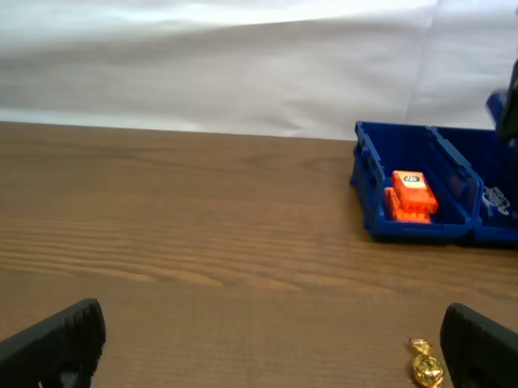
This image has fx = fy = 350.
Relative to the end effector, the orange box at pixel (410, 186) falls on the right.
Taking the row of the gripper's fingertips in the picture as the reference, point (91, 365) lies below it.
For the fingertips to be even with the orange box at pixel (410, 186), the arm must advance 29.7 cm.
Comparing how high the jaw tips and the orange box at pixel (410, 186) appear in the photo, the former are lower.
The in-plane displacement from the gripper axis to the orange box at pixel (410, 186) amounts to 15.7 cm to the right and 9.5 cm down.
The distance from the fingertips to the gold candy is 21.6 cm.
